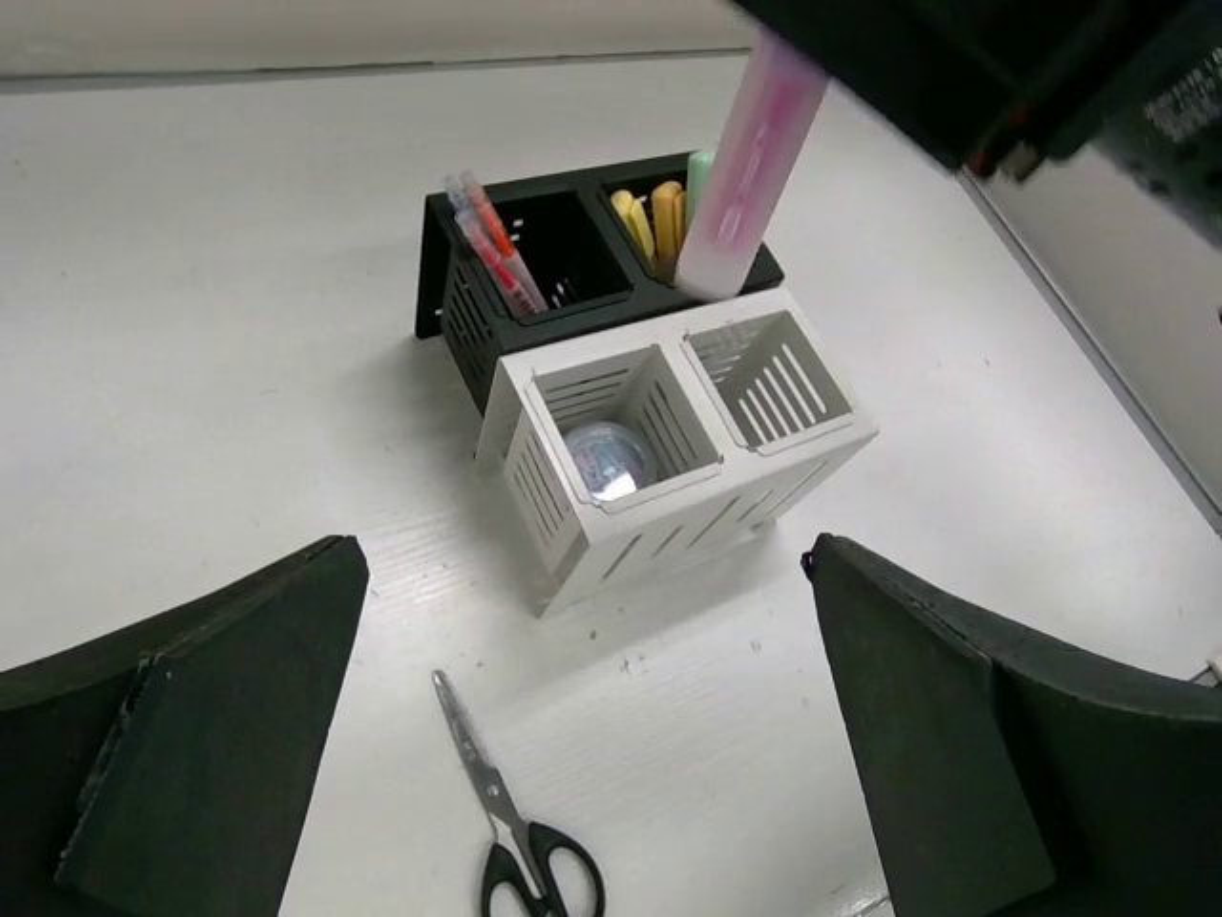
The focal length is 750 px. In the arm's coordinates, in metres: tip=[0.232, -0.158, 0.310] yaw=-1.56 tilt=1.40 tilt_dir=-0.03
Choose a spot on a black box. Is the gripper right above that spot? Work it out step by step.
Black box: pixel (579, 253)
Going straight down, the gripper lands at: (458, 758)
Offset right in the picture: about 0.035 m
Offset up in the picture: about 0.274 m
Picture right, in the arm's axes = (cos(yaw), sin(yaw)) = (cos(-1.56), sin(-1.56)) = (0.011, -1.000)
Picture up, in the arm's axes = (-sin(yaw), cos(yaw)) = (1.000, 0.011)
Move = offset right * picture right + offset up * picture up = 0.035 * (0.011, -1.000) + 0.274 * (1.000, 0.011) = (0.274, -0.032) m
New position = tip + move = (0.232, -0.158) + (0.274, -0.032) = (0.506, -0.190) m
Distance to move = sqrt(0.274^2 + (-0.032)^2) = 0.276 m
Lined up (within 0.02 m)? 0.276 >= 0.02, so no
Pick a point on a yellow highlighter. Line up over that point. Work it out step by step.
Yellow highlighter: pixel (669, 199)
Going straight down, the gripper lands at: (458, 758)
Offset right in the picture: about 0.083 m
Offset up in the picture: about 0.303 m
Picture right, in the arm's axes = (cos(yaw), sin(yaw)) = (cos(-1.56), sin(-1.56)) = (0.011, -1.000)
Picture up, in the arm's axes = (-sin(yaw), cos(yaw)) = (1.000, 0.011)
Move = offset right * picture right + offset up * picture up = 0.083 * (0.011, -1.000) + 0.303 * (1.000, 0.011) = (0.304, -0.080) m
New position = tip + move = (0.232, -0.158) + (0.304, -0.080) = (0.536, -0.238) m
Distance to move = sqrt(0.304^2 + (-0.080)^2) = 0.314 m
Already lined up (within 0.02 m)? 0.314 >= 0.02, so no
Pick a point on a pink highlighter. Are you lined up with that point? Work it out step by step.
Pink highlighter: pixel (783, 90)
Going straight down, the gripper lands at: (458, 758)
Offset right in the picture: about 0.049 m
Offset up in the picture: about 0.135 m
Picture right, in the arm's axes = (cos(yaw), sin(yaw)) = (cos(-1.56), sin(-1.56)) = (0.011, -1.000)
Picture up, in the arm's axes = (-sin(yaw), cos(yaw)) = (1.000, 0.011)
Move = offset right * picture right + offset up * picture up = 0.049 * (0.011, -1.000) + 0.135 * (1.000, 0.011) = (0.136, -0.048) m
New position = tip + move = (0.232, -0.158) + (0.136, -0.048) = (0.368, -0.206) m
Distance to move = sqrt(0.136^2 + (-0.048)^2) = 0.144 m
Lined up (within 0.02 m)? 0.144 >= 0.02, so no
